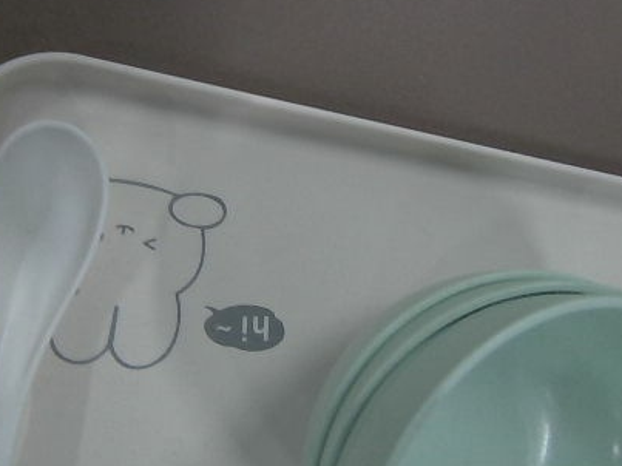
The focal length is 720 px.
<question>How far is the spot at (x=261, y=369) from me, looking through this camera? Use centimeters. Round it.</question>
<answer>26 centimeters</answer>
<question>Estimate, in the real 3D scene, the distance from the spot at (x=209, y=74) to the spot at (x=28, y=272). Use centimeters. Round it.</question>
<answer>9 centimeters</answer>
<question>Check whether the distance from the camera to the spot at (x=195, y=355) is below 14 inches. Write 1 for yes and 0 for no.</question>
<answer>1</answer>
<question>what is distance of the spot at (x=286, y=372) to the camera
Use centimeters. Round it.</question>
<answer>26 centimeters</answer>
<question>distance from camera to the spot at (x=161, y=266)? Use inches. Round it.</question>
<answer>10 inches</answer>
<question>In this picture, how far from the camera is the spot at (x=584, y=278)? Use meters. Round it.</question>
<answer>0.29 meters</answer>
